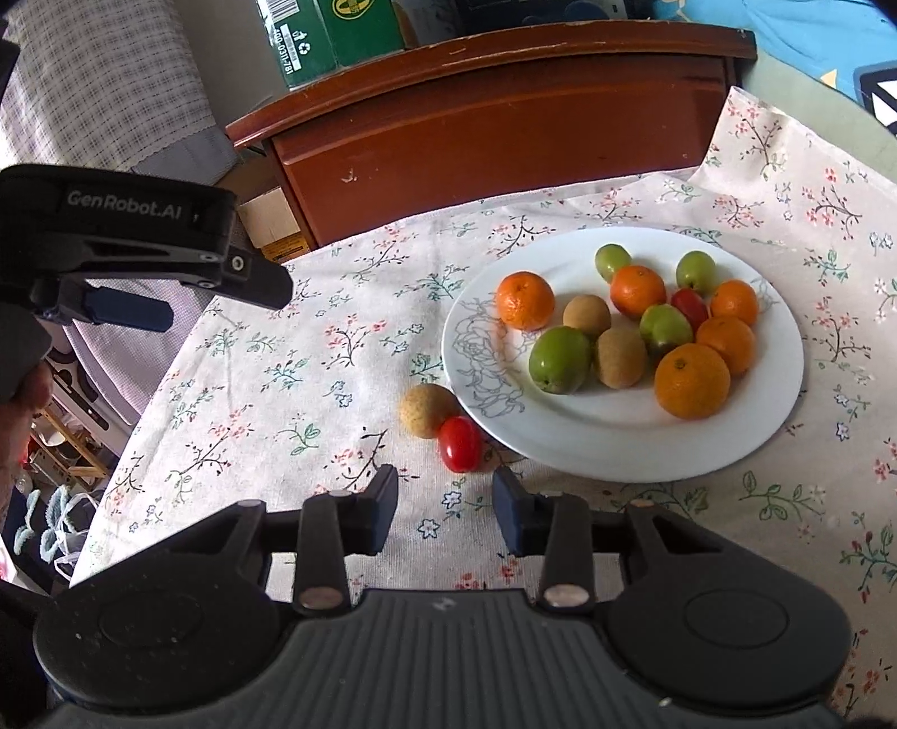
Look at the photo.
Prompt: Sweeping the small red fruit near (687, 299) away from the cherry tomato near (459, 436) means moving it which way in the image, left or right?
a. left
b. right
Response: b. right

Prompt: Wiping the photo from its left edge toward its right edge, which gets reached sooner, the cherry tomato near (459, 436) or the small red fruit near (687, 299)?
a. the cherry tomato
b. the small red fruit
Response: a. the cherry tomato

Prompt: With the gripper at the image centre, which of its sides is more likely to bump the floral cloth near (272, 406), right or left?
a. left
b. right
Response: a. left

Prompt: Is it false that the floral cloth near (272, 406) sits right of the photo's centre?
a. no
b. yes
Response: b. yes

